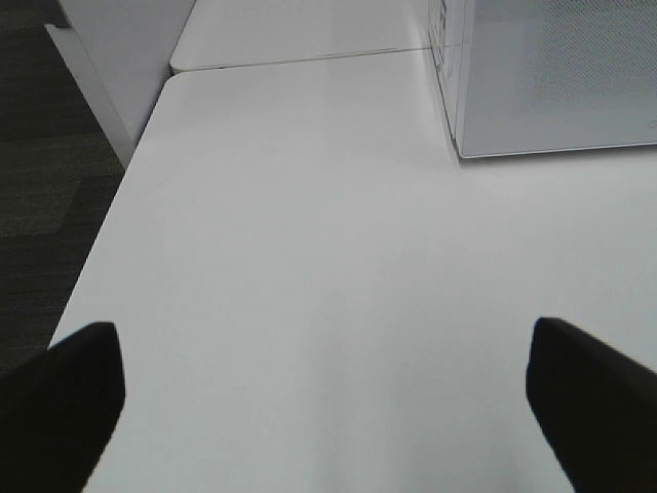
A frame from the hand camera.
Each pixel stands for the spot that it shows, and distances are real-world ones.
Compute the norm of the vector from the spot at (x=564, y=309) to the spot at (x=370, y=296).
15.0 cm
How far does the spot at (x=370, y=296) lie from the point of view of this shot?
42.4 cm
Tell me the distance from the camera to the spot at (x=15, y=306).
132.3 cm
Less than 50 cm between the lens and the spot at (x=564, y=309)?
yes
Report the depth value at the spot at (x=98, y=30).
55.3 cm
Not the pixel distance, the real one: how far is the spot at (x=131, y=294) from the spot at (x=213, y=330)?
9.1 cm
